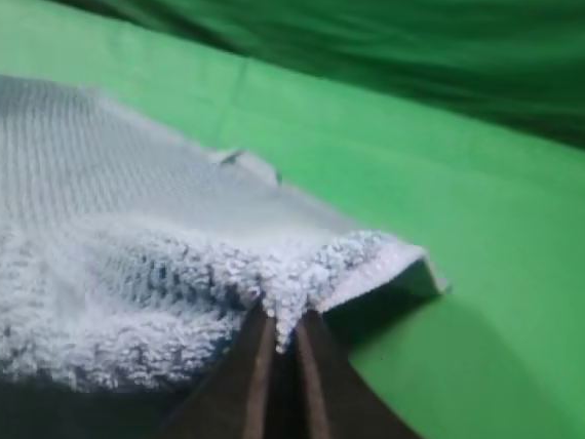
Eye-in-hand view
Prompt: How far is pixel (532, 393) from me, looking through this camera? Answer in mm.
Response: 386 mm.

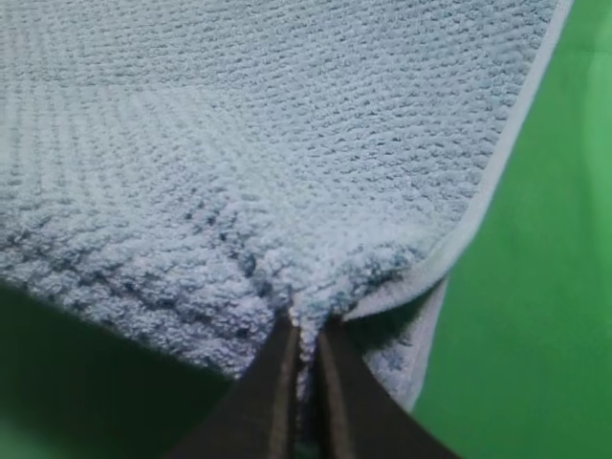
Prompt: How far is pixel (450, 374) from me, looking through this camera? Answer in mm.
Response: 240 mm.

